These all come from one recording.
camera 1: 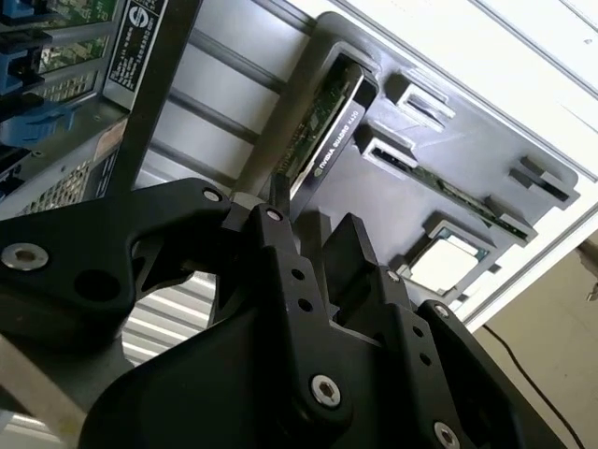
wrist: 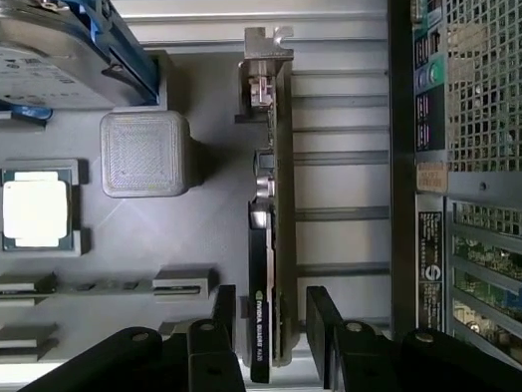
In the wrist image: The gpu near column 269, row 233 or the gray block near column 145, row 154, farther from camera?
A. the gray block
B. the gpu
B. the gpu

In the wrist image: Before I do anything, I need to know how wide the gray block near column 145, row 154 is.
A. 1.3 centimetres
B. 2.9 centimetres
B. 2.9 centimetres

